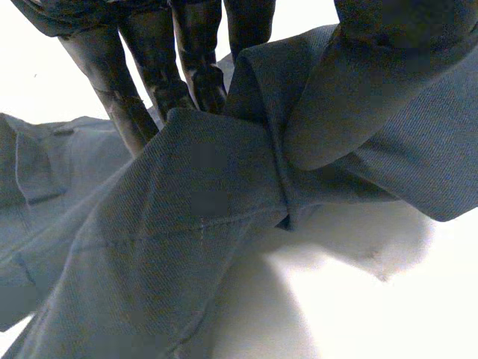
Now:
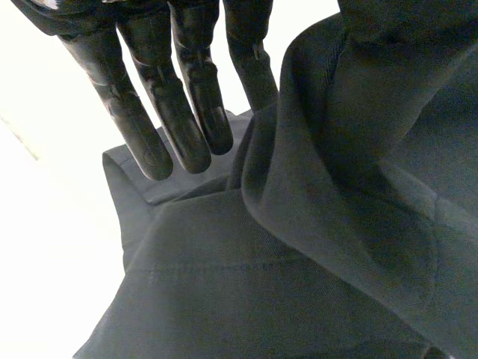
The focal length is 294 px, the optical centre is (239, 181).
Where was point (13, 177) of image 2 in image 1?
out of view
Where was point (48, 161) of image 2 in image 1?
out of view
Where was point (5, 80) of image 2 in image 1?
out of view
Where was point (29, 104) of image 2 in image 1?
out of view
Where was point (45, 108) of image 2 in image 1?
out of view
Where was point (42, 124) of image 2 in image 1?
out of view
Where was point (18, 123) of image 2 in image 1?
out of view
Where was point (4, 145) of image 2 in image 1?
out of view
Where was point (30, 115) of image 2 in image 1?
out of view
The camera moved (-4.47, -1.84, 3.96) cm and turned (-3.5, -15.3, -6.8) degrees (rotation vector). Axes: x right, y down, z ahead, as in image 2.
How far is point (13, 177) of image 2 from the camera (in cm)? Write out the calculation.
Same point in image 1: out of view, so can't triangulate
Depth ≈ 57.9 cm
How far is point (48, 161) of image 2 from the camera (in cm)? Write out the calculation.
Same point in image 1: out of view, so can't triangulate
Depth ≈ 67.2 cm
